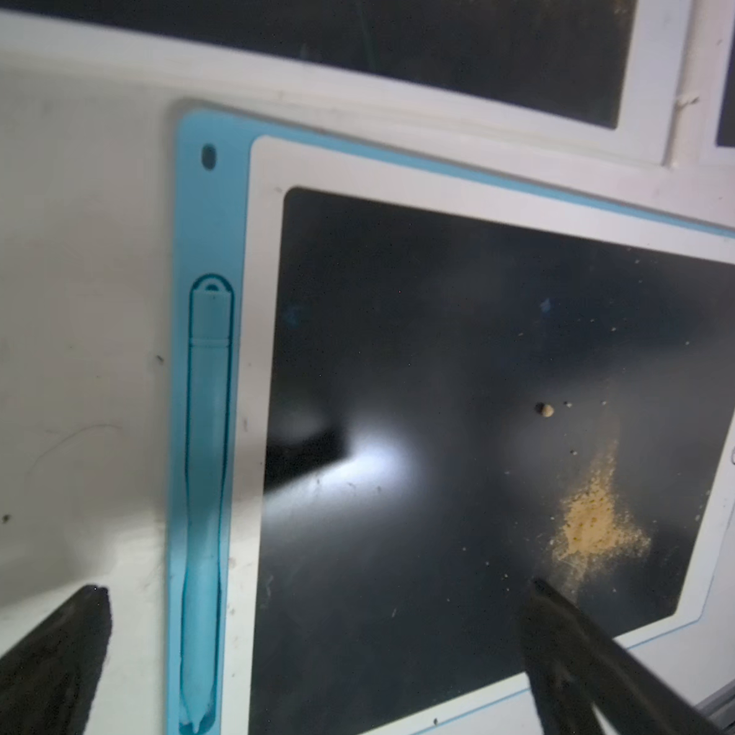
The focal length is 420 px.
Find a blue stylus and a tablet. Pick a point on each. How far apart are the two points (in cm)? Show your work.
Blue stylus: pixel (212, 301), depth ≈ 10.1 cm
Tablet: pixel (472, 360), depth ≈ 13.5 cm
Gap across the image ≈ 7.7 cm
Depth gap = 13.5 − 10.1 = 3.4 cm
Total distance = √(gap across the image² + depth gap²) = √(7.7² + 3.4²) = 8.4 cm
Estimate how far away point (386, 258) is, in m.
0.116
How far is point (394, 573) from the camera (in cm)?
14.3
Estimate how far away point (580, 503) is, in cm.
17.4
